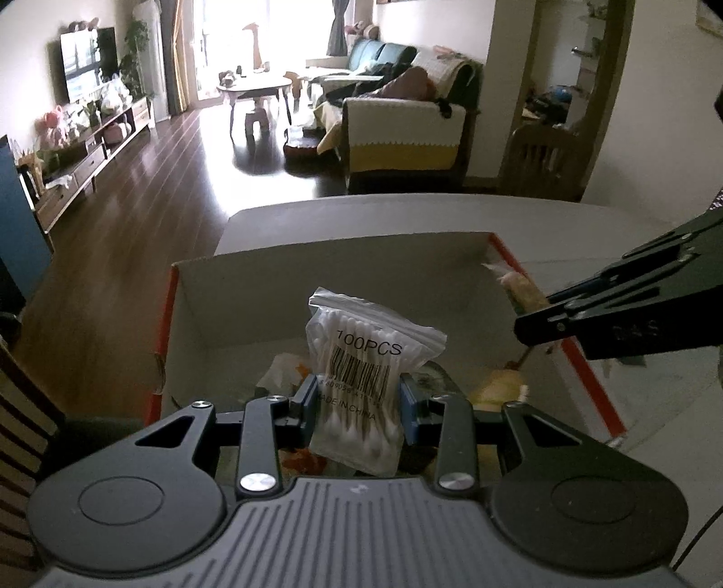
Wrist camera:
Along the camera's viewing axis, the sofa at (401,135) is 174 cm out.
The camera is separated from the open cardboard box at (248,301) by 28 cm.
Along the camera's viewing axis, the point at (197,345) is 27 cm out.
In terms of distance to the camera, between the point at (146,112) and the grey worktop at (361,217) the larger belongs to the point at (146,112).
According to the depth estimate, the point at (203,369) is 27 cm from the camera.
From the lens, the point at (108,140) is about 231 cm away.
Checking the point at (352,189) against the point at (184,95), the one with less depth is the point at (352,189).
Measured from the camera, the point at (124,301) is 134 cm away.
